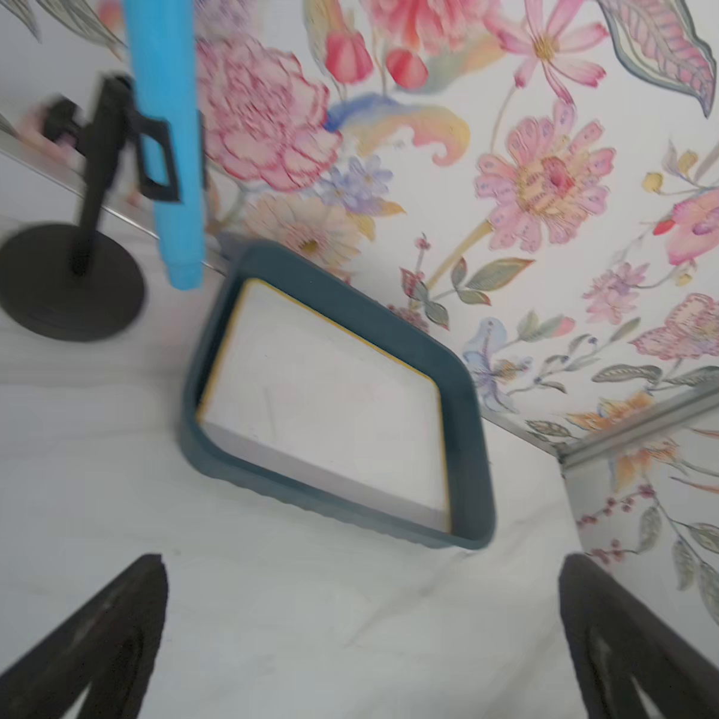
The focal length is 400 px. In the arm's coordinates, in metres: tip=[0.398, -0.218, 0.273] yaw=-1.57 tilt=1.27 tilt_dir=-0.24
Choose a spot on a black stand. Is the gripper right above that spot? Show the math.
Black stand: at (68, 283)
Where the gripper would land: (119, 671)
Error right in the image ≈ -0.135 m
Error up in the image ≈ 0.247 m
Image right, in the arm's axes = (cos(yaw), sin(yaw)) = (cos(-1.57), sin(-1.57)) = (0.001, -1.000)
Image up, in the arm's axes = (-sin(yaw), cos(yaw)) = (1.000, 0.001)
Move = error right * image right + error up * image up = -0.135 * (0.001, -1.000) + 0.247 * (1.000, 0.001) = (0.247, 0.135) m
Target = tip + move = (0.398, -0.218) + (0.247, 0.135) = (0.645, -0.083) m
Length of the move = sqrt(0.247^2 + 0.135^2) = 0.281 m
Lined up (within 0.02 m)? 0.281 >= 0.02, so no
